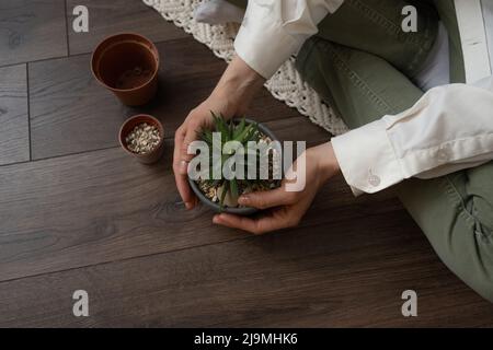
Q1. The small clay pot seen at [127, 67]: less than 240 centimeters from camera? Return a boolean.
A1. True

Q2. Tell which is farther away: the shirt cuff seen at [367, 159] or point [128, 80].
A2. Point [128, 80]

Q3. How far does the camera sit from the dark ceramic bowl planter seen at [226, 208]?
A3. Around 118.8 centimeters

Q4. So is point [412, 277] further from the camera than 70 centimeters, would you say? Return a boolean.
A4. True

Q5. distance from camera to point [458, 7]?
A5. Around 114.0 centimeters

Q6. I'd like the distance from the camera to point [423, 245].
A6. Around 132.8 centimeters

